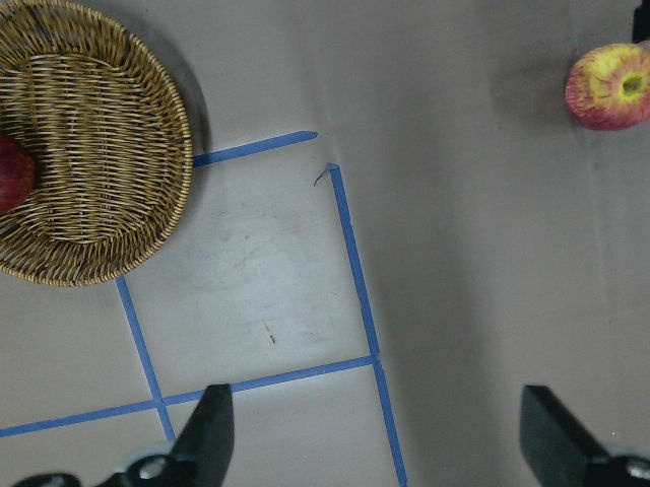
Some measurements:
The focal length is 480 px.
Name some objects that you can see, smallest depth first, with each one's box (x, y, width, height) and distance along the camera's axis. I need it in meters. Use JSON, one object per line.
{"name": "dark red apple", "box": [0, 133, 36, 81], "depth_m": 0.399}
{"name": "brown wicker basket", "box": [0, 0, 193, 286], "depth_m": 0.430}

